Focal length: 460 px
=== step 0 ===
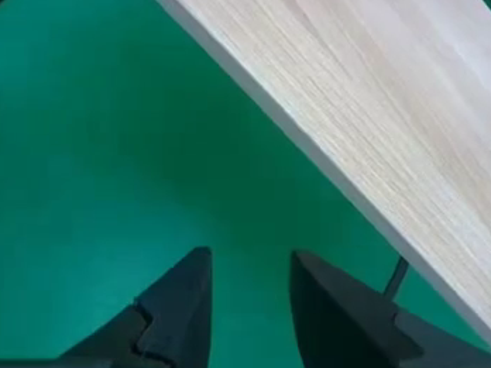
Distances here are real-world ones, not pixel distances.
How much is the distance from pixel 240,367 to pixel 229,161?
160 mm
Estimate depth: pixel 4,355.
267 mm
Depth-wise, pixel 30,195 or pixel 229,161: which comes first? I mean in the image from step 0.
pixel 30,195
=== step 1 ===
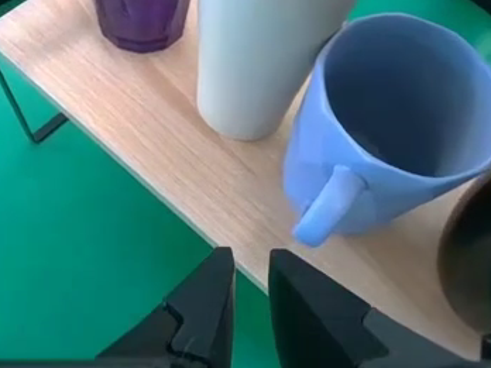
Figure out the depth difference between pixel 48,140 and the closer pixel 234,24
233 mm
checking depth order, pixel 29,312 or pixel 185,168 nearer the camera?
pixel 185,168
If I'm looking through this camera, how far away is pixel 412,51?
234 mm
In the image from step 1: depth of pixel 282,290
92 mm
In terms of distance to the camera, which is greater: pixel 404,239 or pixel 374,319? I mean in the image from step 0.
pixel 404,239
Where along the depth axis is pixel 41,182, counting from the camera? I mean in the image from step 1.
414 mm
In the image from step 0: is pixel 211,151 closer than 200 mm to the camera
no
